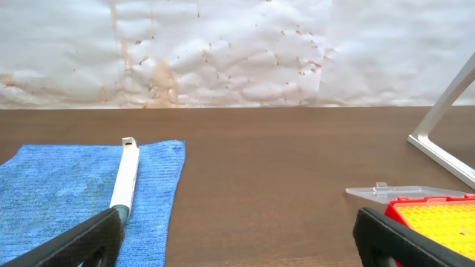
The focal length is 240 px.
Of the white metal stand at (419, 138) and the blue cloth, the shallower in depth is the blue cloth.
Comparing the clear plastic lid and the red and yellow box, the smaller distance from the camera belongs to the red and yellow box.
